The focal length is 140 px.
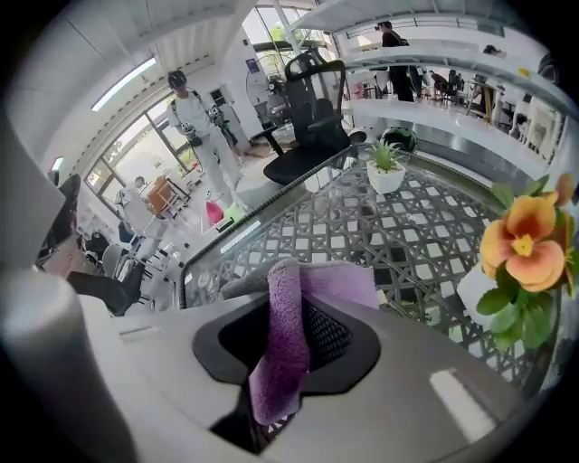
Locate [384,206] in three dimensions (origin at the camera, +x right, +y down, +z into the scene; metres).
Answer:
(0.170, -0.036, 0.215)

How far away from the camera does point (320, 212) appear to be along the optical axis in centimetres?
25.8

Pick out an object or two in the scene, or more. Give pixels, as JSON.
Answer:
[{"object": "cloth", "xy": [282, 348]}]

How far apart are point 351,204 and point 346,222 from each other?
0.043 metres

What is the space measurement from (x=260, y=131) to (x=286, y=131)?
3.240ft

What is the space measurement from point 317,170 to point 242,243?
0.258m

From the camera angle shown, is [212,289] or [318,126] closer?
[212,289]

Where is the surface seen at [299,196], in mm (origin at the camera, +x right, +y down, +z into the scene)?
(22, -68, 304)

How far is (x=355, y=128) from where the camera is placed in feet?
3.631

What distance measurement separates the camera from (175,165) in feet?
9.723

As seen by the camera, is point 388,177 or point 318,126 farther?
point 318,126

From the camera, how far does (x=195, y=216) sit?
210.5 cm

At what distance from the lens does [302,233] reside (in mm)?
241

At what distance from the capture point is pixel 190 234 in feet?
5.930

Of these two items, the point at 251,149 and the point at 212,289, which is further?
the point at 251,149

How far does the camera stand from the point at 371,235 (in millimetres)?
194

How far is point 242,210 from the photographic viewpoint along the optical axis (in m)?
1.299

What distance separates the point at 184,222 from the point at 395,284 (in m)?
2.893
